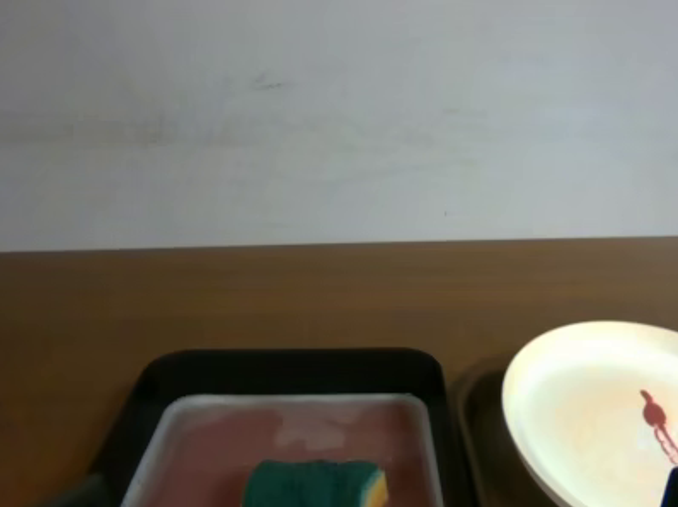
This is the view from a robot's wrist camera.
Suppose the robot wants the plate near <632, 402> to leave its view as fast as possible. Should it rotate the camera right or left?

left

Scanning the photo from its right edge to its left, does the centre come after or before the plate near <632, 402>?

after

